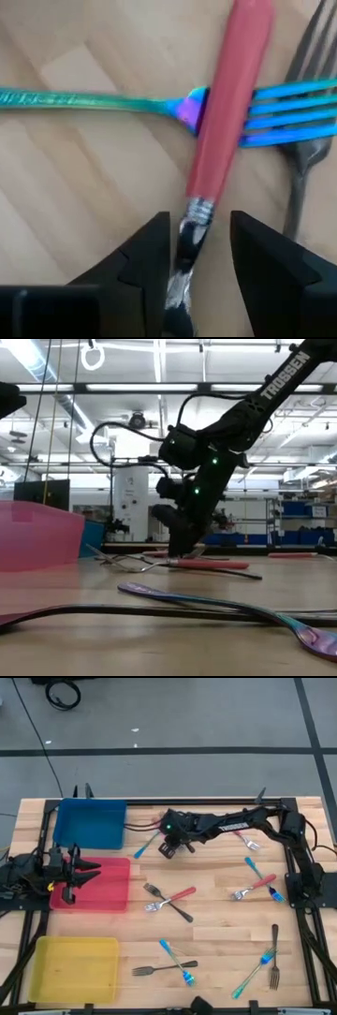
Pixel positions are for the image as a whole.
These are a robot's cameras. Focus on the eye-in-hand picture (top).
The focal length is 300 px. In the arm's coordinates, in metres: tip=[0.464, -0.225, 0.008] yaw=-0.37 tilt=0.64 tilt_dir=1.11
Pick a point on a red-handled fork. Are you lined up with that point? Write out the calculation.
Red-handled fork: at (231, 111)
Spot straight below the gripper: (203, 221)
Gap right in the image ≈ 0.010 m
Gap up in the image ≈ 0.040 m
Image right, in the arm's axes = (cos(yaw), sin(yaw)) = (cos(-0.37), sin(-0.37)) = (0.932, -0.362)
Image up, in the arm's axes = (-sin(yaw), cos(yaw)) = (0.362, 0.932)
Move = gap right × image right + gap up × image up = 0.010 × (0.932, -0.362) + 0.040 × (0.362, 0.932) = (0.024, 0.034) m
Target = tip + move = (0.464, -0.225) + (0.024, 0.034) = (0.488, -0.191) m
Distance to move = √(0.024² + 0.034²) = 0.042 m
Lined up (within 0.02 m)? 0.042 ≥ 0.02, so no
